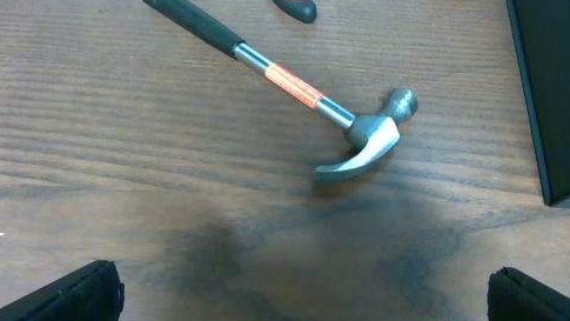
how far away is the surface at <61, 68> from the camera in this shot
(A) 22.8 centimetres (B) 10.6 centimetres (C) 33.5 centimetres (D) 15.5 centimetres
(A)

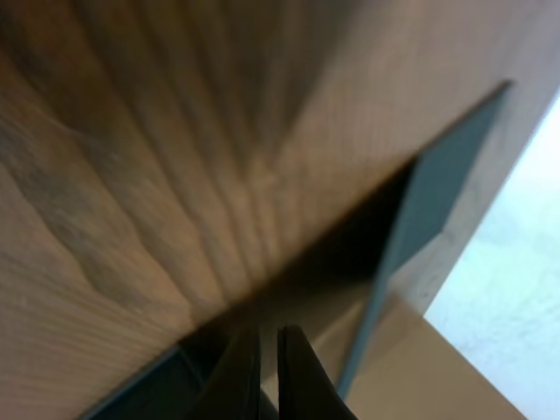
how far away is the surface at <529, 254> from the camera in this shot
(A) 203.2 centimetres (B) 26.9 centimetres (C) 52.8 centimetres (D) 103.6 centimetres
(C)

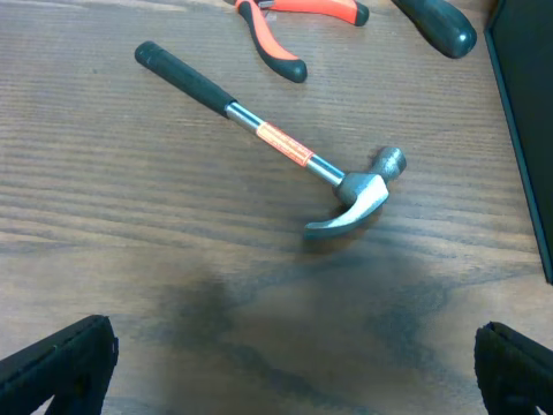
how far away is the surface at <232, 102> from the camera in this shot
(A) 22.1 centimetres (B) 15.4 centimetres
(A)

